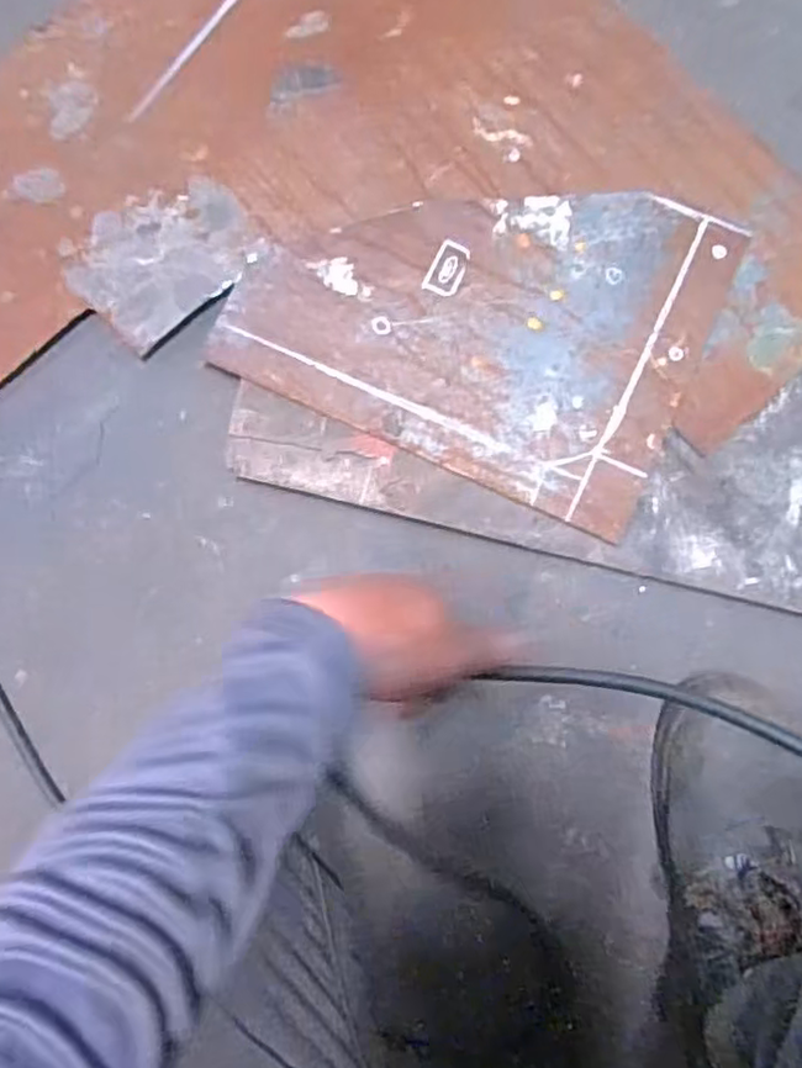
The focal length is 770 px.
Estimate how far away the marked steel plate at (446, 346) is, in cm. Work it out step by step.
Endpoints: (249, 267), (659, 446)
True span ~ 35.6 cm
Apparent span = sqrt((659 - 249)**2 + (446 - 267)**2) = 447 px
Distance from the camera = focal length * true span / apparent span = 770 * 35.6 / 447 = 61.3 cm
